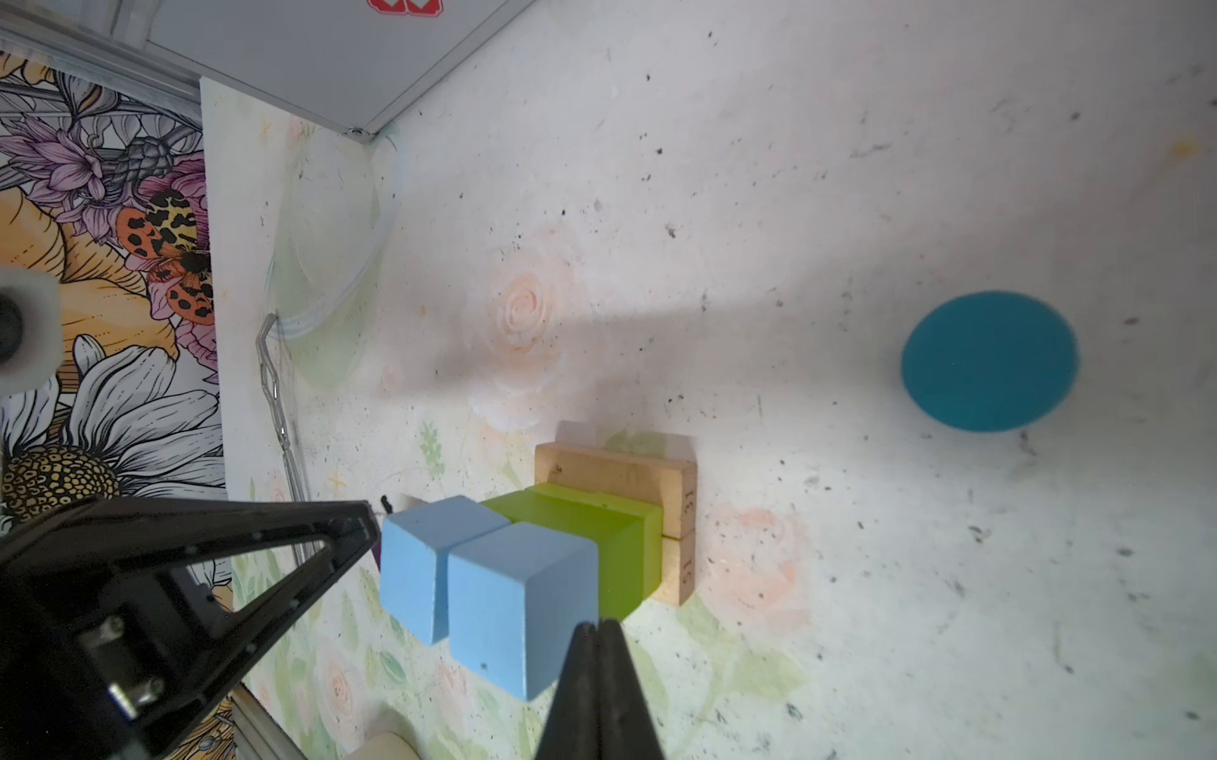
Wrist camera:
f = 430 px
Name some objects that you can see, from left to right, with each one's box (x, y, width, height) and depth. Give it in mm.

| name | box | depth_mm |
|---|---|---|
| metal hook tool | [255, 312, 61, 254] | 382 |
| light blue cube | [380, 497, 130, 147] | 126 |
| light blue cube | [449, 522, 150, 178] | 101 |
| green block | [482, 490, 164, 130] | 137 |
| green block | [527, 483, 136, 115] | 155 |
| wooden block | [535, 442, 162, 96] | 159 |
| wooden block | [652, 532, 43, 75] | 160 |
| blue round disc | [902, 291, 176, 141] | 95 |

